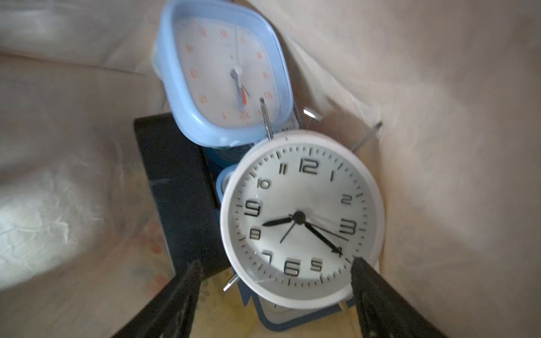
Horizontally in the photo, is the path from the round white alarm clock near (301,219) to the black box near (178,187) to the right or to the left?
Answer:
Left.
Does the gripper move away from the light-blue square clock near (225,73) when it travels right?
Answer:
Yep.
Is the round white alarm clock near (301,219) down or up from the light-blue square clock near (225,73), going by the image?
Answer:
Down.
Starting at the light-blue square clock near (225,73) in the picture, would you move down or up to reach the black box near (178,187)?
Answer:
Down.
